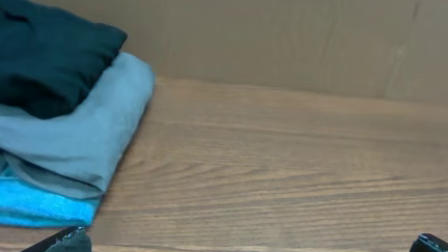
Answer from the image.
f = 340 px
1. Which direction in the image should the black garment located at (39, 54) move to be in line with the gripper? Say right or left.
Right
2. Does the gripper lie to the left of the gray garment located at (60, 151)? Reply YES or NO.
NO
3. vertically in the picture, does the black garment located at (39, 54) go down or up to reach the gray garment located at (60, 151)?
Down
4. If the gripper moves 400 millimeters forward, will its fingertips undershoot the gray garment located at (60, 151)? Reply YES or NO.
NO
